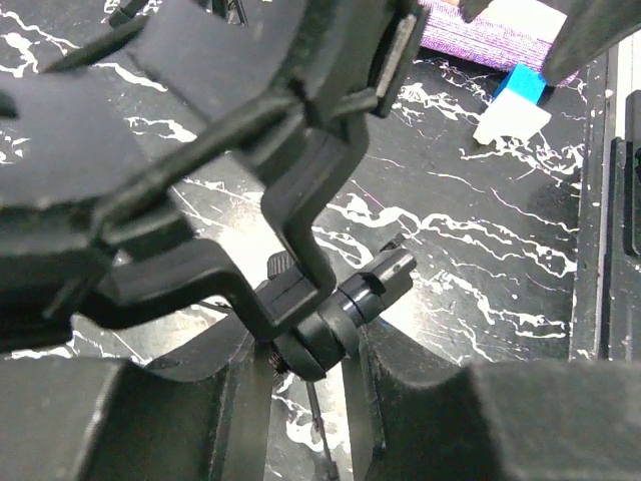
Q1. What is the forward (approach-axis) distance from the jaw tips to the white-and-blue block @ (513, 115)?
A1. 230 mm

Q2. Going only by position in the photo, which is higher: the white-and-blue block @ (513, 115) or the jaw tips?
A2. the white-and-blue block @ (513, 115)

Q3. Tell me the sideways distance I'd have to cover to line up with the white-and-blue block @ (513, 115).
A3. 180 mm to the right

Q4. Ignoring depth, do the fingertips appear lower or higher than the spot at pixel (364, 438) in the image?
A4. higher

